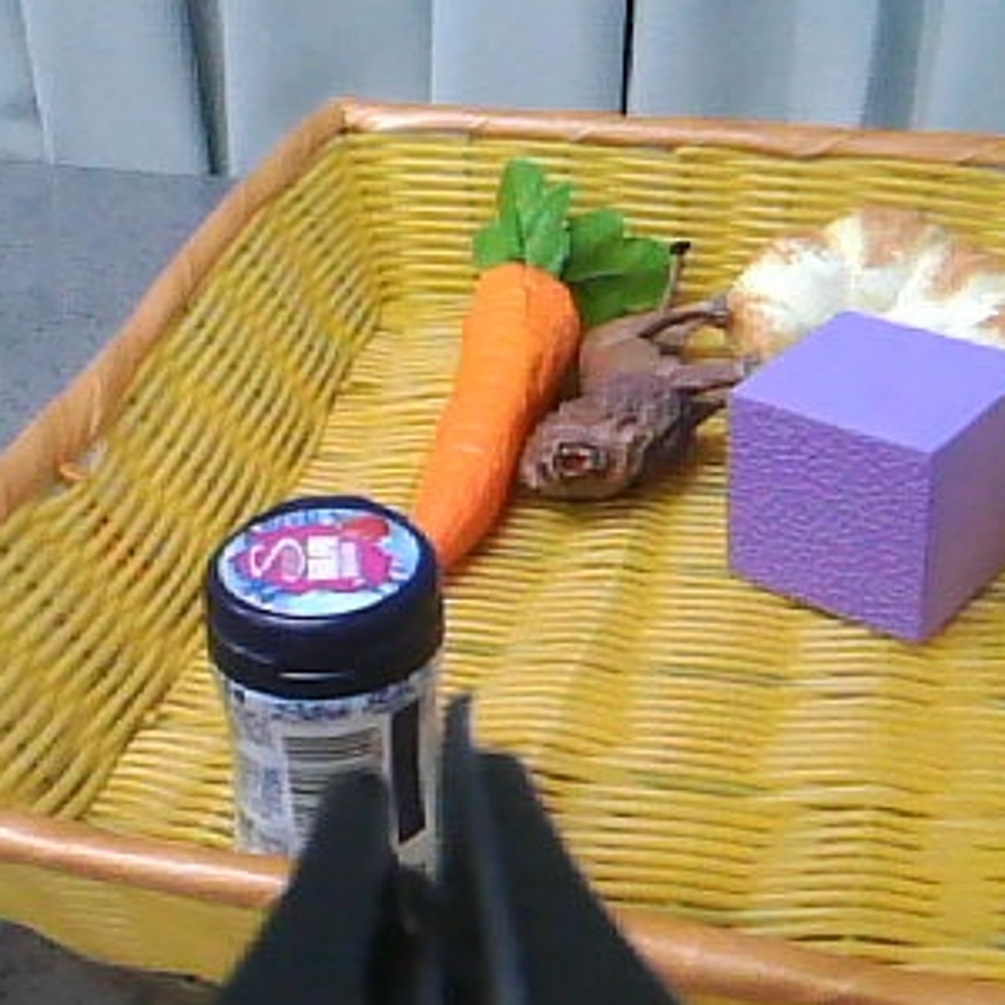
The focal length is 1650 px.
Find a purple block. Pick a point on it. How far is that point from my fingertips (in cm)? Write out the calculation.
Where the fingertips would meet: at (440, 893), depth: about 11.7 cm
Purple block: at (882, 437), depth: about 41.1 cm
Forward = object depth - fingertip depth = 41.1 - 11.7 = 29.4 cm
Right of the fingertips: about 11.7 cm
Down from the fingertips: about -3.3 cm
Straight-line distance = sqrt(forward^2 + right^2 + down^2) = sqrt(29.4^2 + 11.7^2 + (-3.3)^2) = 31.8 cm
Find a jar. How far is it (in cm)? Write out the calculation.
Location: (323, 587)
Opposite edges: (222, 681), (437, 681)
Size in pixels = 437 - 222 = 215 px
Actual size: about 4.2 cm
Distance = focal length * actual size / size in pixels = 1650 * 4.2 / 215 = 32.2 cm
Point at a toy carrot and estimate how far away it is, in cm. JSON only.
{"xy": [561, 276], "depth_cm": 56.5}
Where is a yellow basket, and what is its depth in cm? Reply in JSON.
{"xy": [986, 845], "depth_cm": 36.7}
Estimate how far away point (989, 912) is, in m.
0.349
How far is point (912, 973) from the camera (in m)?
0.266
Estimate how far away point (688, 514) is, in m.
0.493
